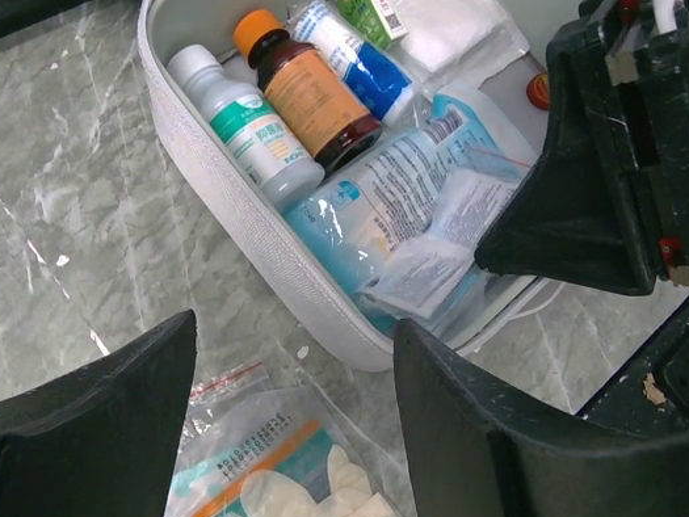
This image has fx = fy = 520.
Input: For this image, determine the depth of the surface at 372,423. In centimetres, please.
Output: Its depth is about 29.1 centimetres.
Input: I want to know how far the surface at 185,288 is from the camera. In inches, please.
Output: It's about 11.2 inches away.
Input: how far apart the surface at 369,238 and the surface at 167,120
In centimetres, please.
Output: Roughly 12.2 centimetres.
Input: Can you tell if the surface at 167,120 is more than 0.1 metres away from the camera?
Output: Yep
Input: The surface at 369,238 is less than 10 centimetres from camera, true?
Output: Nope
